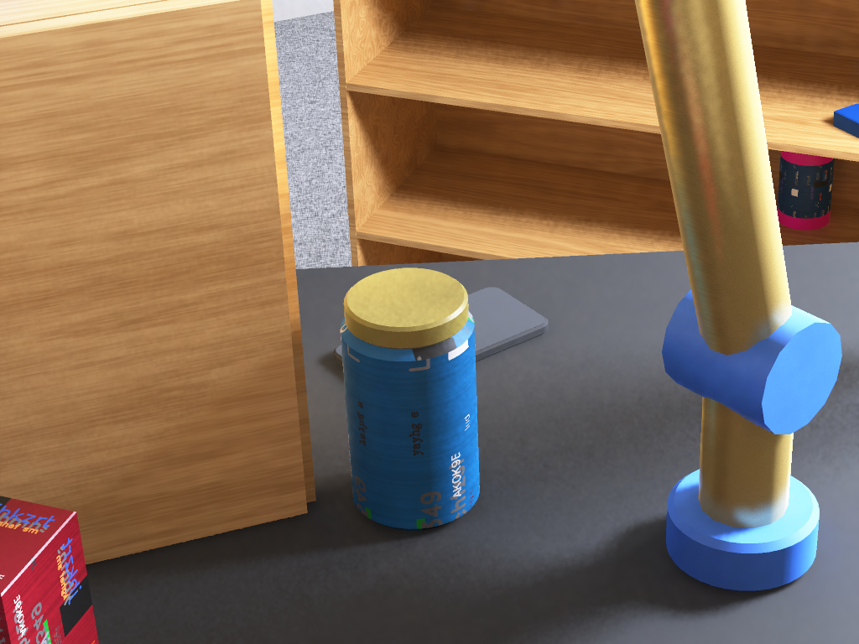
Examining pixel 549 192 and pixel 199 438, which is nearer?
pixel 199 438

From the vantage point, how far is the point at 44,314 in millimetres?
1034

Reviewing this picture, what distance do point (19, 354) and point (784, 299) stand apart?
0.42 meters

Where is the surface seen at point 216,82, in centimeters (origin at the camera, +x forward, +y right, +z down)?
(100.1, -11.4, -12.8)

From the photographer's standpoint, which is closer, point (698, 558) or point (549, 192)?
point (698, 558)

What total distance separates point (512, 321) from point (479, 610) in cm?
31.0

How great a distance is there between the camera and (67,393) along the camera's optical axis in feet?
3.49

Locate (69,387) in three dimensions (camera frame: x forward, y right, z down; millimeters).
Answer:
(1061, -204, 37)

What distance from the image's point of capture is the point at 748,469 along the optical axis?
1.05 m

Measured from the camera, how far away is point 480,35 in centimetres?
218.8

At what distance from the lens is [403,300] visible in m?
1.09

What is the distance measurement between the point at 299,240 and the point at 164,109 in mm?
1981

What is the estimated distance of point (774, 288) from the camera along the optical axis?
0.99 meters

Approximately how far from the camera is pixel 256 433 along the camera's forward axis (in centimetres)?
111.8

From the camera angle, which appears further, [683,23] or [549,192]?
[549,192]

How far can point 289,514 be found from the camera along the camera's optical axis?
1.16 meters

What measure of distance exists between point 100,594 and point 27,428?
4.44 inches

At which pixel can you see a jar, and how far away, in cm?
(411, 398), 108.7 cm
